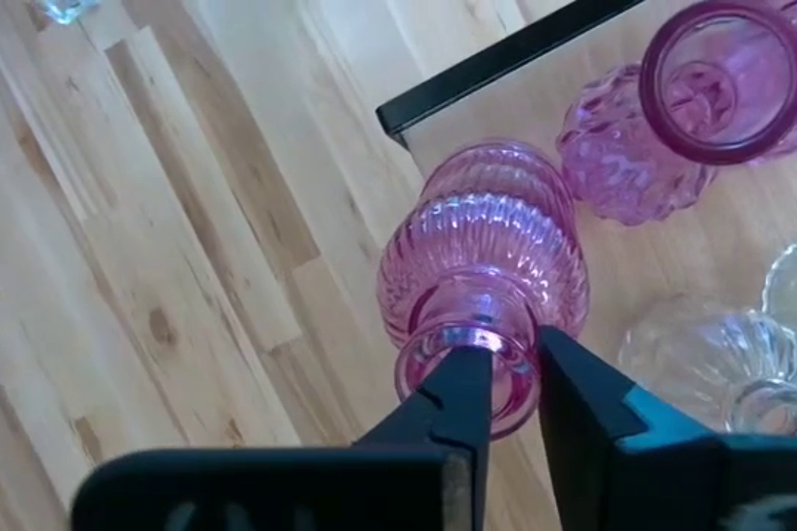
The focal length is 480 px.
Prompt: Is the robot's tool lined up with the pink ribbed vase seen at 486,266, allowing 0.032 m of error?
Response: Yes.

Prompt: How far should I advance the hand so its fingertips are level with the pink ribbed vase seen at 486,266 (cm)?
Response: 1.2 cm.

